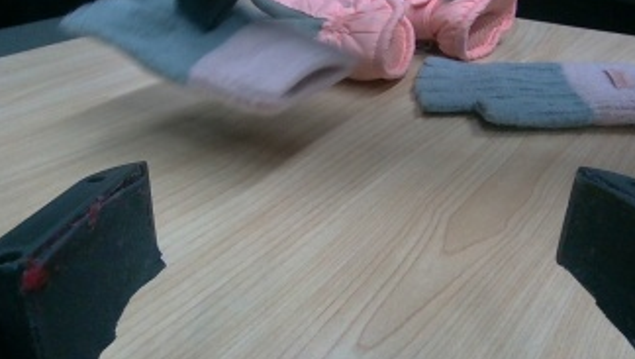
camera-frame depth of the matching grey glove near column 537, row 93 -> ~27.5 centimetres
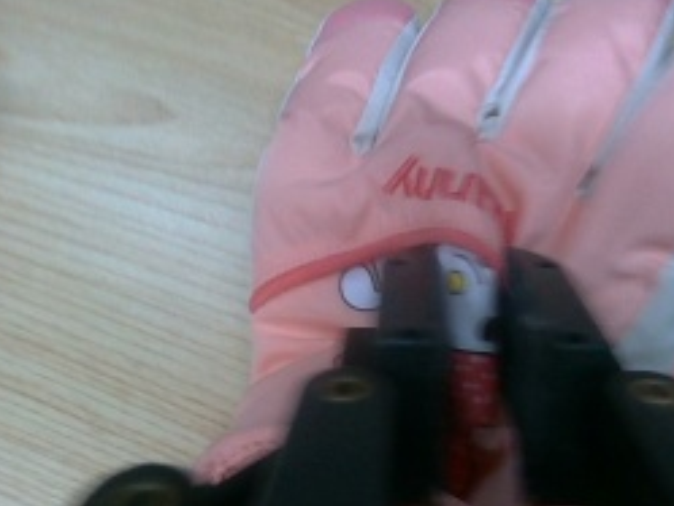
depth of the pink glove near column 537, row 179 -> ~11.6 centimetres
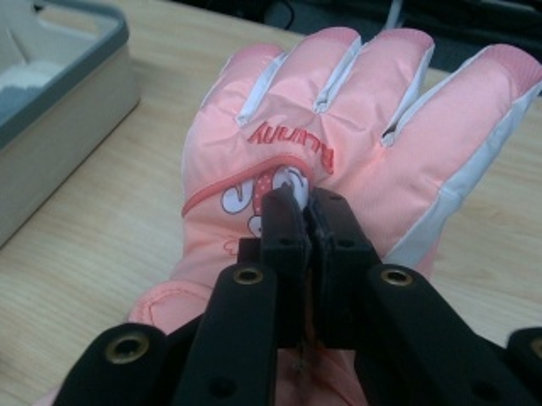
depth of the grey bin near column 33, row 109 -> ~26.2 centimetres
